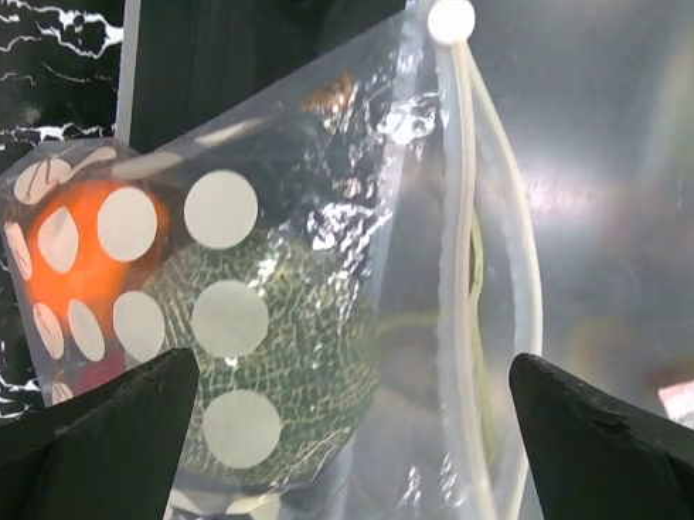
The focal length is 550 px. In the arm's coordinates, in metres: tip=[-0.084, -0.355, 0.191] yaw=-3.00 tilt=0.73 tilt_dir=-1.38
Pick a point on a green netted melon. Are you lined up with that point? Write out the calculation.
Green netted melon: pixel (312, 364)
Going straight down, the gripper lands at: (371, 290)
Offset right in the picture ≈ -0.020 m
Offset up in the picture ≈ -0.015 m
Picture right, in the arm's axes = (cos(yaw), sin(yaw)) = (cos(-3.00), sin(-3.00)) = (-0.990, -0.141)
Picture up, in the arm's axes = (-sin(yaw), cos(yaw)) = (0.141, -0.990)
Move = offset right × picture right + offset up × picture up = -0.020 × (-0.990, -0.141) + (-0.015) × (0.141, -0.990) = (0.018, 0.018) m
Target = tip + move = (-0.084, -0.355) + (0.018, 0.018) = (-0.066, -0.337) m
Length of the move = √(0.018² + 0.018²) = 0.025 m
Lined up (within 0.02 m)? 0.025 ≥ 0.02, so no
